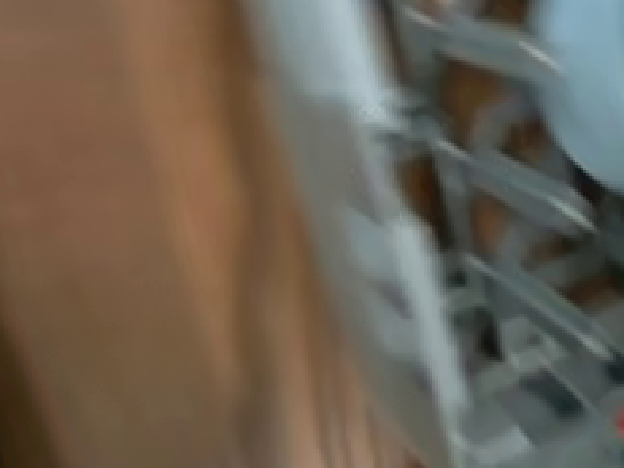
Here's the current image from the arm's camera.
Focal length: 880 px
the spot at pixel (606, 334) or the spot at pixel (563, 320) farther away: The spot at pixel (606, 334)
the spot at pixel (44, 22) depth: 31.1 cm
distance camera to the spot at pixel (4, 185): 32.3 cm
est. distance the spot at pixel (4, 320) to the spot at pixel (4, 185): 4.8 cm
Euclidean the spot at pixel (563, 320)–the spot at pixel (95, 96): 17.9 cm
